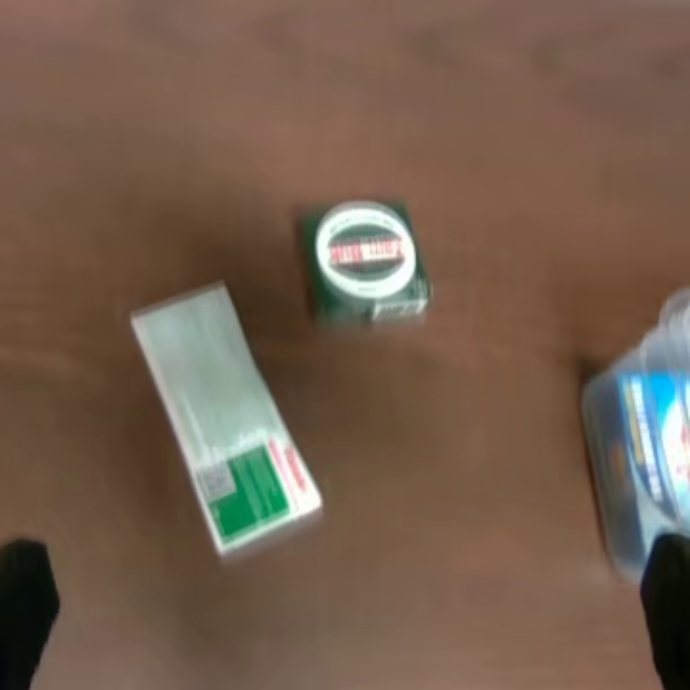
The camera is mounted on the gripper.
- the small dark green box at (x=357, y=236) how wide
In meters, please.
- 0.06 m
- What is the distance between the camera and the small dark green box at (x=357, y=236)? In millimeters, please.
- 343 mm
